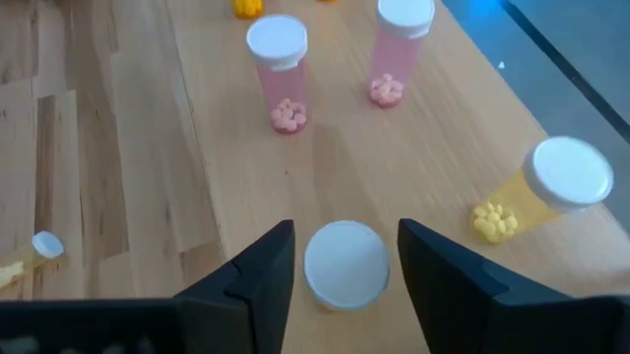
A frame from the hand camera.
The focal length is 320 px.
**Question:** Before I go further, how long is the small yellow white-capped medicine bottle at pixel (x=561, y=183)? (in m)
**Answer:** 0.063m

